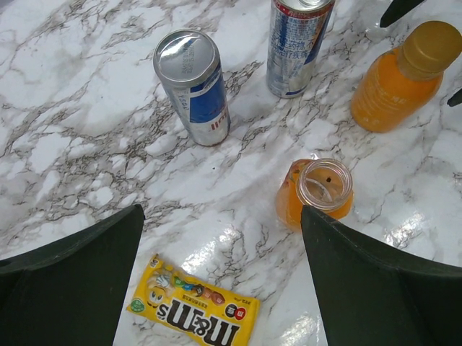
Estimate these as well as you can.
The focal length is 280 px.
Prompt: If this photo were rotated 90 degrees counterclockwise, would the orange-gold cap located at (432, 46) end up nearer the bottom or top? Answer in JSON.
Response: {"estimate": "top"}

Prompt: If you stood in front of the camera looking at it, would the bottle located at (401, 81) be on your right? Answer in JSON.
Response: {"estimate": "no"}

